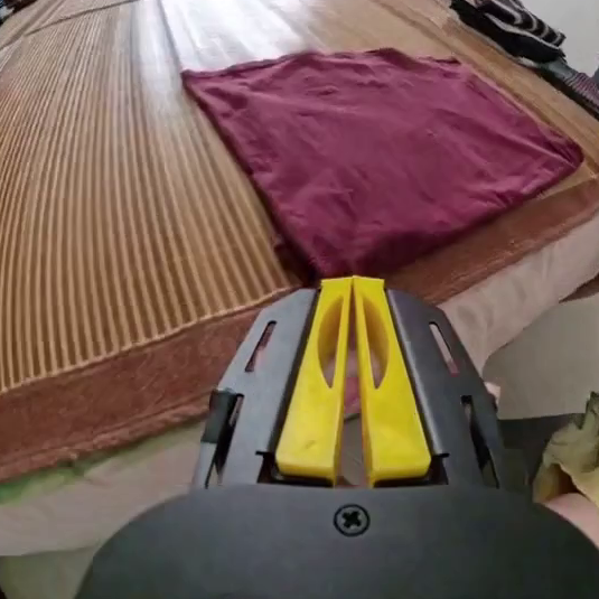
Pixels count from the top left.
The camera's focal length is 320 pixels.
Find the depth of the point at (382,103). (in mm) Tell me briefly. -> The depth of the point at (382,103) is 583 millimetres.
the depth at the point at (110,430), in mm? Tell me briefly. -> The distance between the lens and the point at (110,430) is 309 millimetres.
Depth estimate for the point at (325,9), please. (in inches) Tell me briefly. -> The point at (325,9) appears at a camera distance of 35.9 inches.
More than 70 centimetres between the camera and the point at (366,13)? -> Yes
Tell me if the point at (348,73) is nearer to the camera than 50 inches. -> Yes
